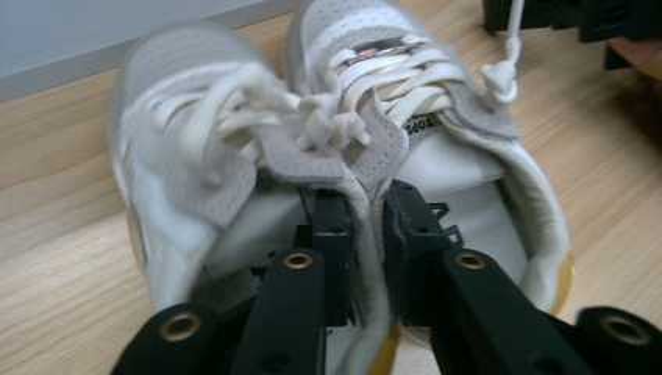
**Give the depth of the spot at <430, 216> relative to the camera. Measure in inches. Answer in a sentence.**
From where the picture was taken, the spot at <430, 216> is about 3.2 in away.

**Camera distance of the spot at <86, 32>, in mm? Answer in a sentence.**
The spot at <86, 32> has a depth from the camera of 161 mm.

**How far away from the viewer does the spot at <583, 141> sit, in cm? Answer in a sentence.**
Measured from the camera, the spot at <583, 141> is 19.1 cm away.

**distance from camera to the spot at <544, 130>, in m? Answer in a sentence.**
The z-distance from the camera to the spot at <544, 130> is 0.190 m.

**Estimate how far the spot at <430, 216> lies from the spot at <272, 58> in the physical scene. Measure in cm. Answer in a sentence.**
The estimated distance from the spot at <430, 216> to the spot at <272, 58> is 13.6 cm.

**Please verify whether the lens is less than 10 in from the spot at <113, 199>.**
Yes.

